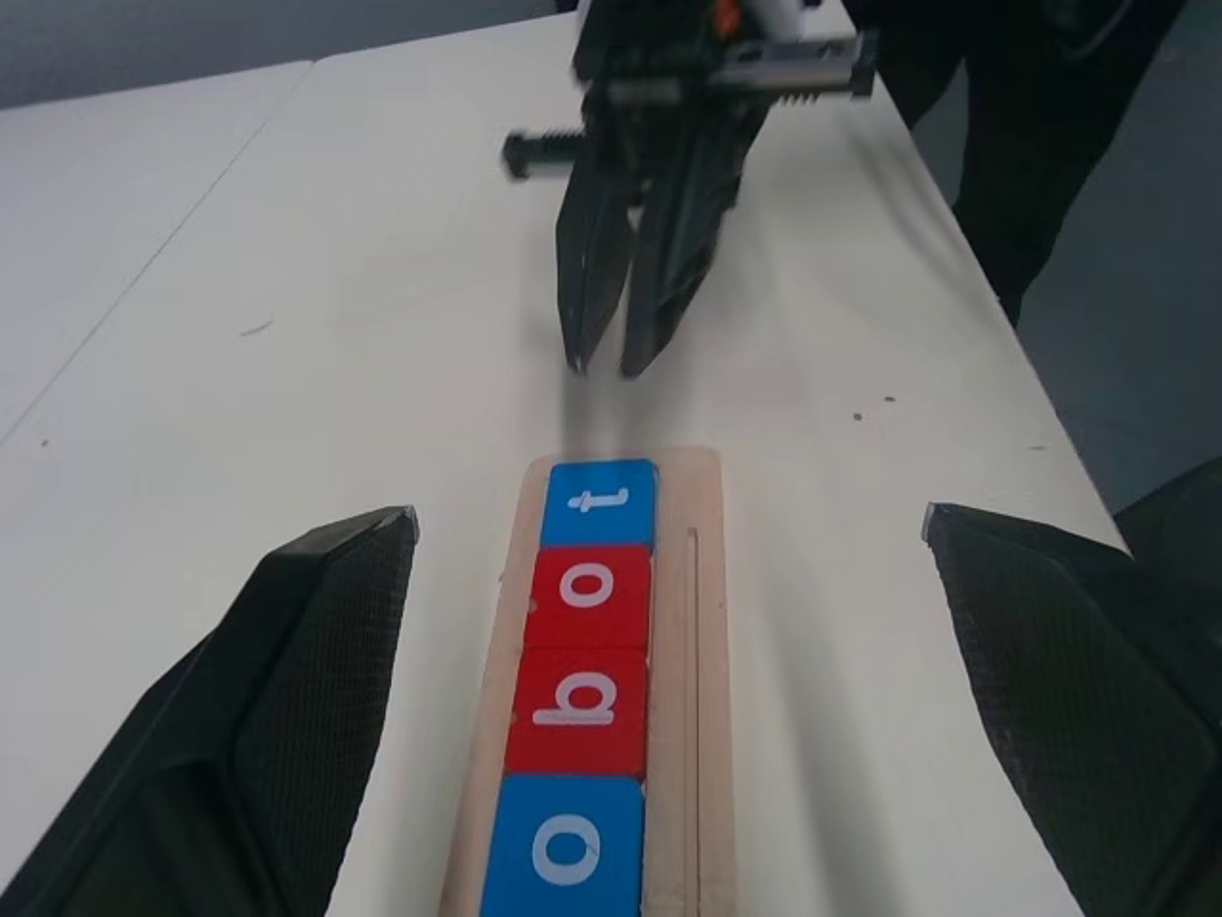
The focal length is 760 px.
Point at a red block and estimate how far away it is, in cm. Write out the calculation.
Position in the image: (579, 698)
Endpoints: (514, 710), (644, 714)
Apparent span = sqrt((644 - 514)^2 + (714 - 710)^2) = 130 px
Actual span ≈ 2.9 cm
Distance = focal length * actual span / apparent span = 760 * 2.9 / 130 = 17.0 cm
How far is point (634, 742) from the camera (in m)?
0.16
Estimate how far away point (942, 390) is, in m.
0.24
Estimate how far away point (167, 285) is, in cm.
36.7
